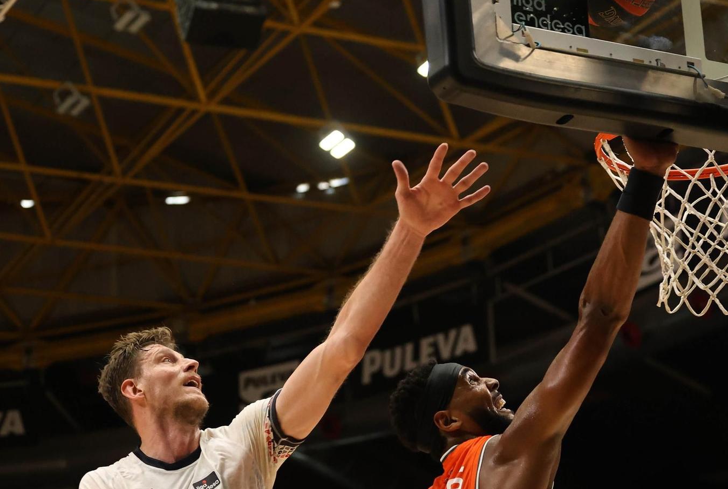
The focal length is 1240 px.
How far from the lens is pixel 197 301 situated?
17.9 metres

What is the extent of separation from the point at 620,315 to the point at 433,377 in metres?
0.95

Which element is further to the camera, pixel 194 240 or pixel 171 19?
pixel 194 240

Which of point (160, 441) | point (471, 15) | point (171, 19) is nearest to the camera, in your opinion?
point (471, 15)

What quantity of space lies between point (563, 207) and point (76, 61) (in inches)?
244

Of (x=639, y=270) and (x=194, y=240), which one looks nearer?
(x=639, y=270)

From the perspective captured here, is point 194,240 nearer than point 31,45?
No

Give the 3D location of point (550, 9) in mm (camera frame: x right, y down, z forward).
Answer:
(540, -677, 3588)

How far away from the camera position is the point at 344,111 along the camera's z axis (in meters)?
16.1

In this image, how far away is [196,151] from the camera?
55.1 feet

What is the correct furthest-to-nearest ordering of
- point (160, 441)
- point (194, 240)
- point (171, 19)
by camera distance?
1. point (194, 240)
2. point (171, 19)
3. point (160, 441)

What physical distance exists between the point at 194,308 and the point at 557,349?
20.5 feet

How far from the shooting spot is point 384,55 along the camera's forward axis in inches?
593

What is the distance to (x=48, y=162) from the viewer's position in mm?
17263

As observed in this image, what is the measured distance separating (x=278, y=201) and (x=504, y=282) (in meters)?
3.04

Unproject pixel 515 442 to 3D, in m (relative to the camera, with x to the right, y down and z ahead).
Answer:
(0.44, 0.58, 3.60)

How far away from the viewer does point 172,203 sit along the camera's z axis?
18.4 meters

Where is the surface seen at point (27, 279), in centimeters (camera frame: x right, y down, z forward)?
(-506, 52, 1890)

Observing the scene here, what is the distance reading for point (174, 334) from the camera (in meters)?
18.4

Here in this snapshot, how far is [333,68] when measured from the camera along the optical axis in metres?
15.2

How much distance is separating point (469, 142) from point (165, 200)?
17.8 ft

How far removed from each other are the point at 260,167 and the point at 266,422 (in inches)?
526

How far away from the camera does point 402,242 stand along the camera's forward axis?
3.81 meters
